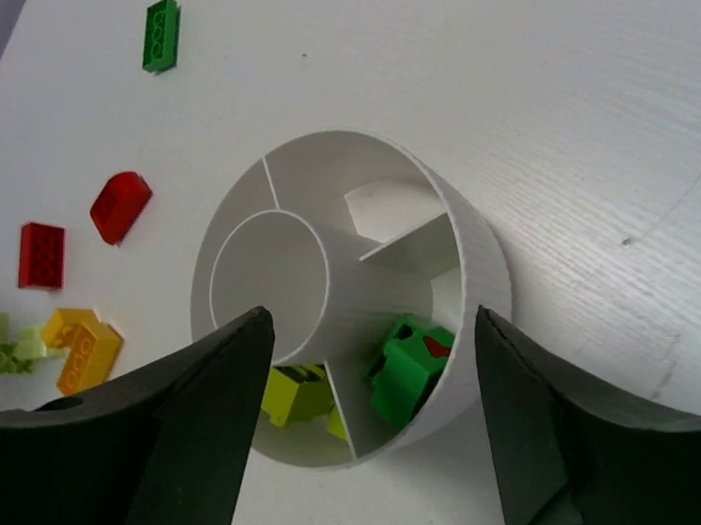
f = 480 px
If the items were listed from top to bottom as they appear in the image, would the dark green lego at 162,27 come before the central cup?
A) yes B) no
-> A
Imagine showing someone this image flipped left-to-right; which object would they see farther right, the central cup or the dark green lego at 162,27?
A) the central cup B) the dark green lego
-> B
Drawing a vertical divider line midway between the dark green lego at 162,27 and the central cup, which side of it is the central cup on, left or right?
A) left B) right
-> B
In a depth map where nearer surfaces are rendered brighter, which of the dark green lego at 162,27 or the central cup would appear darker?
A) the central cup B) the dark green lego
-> B
